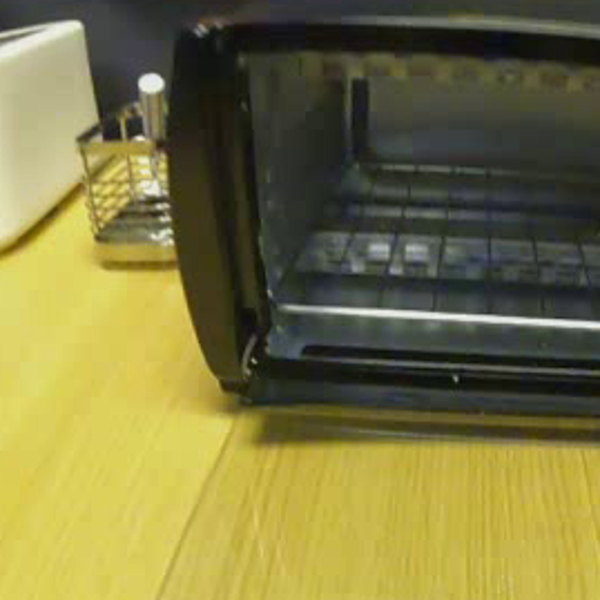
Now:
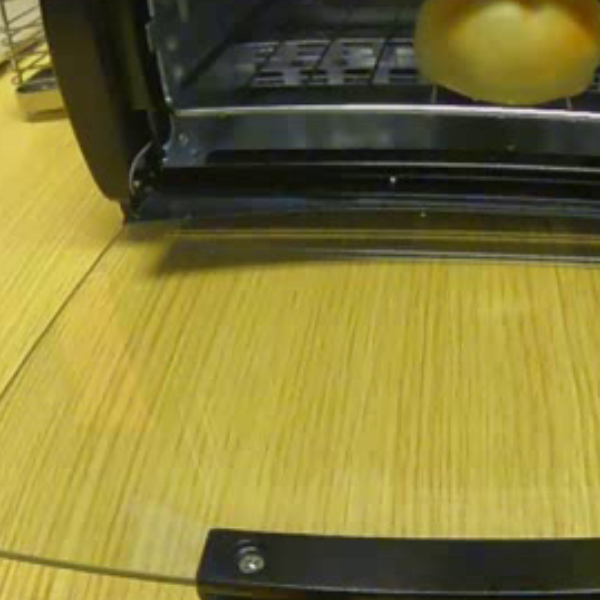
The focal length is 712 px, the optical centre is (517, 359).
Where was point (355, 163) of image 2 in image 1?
[424, 363]
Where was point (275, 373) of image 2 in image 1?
[371, 533]
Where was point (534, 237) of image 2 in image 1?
[564, 420]
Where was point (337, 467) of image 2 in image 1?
out of view
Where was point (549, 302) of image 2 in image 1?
[579, 477]
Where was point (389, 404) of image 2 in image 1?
[462, 560]
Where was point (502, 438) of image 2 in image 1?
[548, 586]
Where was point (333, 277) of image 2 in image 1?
[408, 453]
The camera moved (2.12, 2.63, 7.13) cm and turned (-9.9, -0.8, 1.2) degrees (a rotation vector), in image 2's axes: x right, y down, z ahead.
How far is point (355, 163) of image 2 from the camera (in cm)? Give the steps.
Match in image 1: (424, 363)
Lens distortion: too large to triangulate
Depth: about 24.2 cm
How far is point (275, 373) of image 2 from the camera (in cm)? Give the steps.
Match in image 1: (371, 533)
Lens distortion: too large to triangulate
Depth: about 20.8 cm
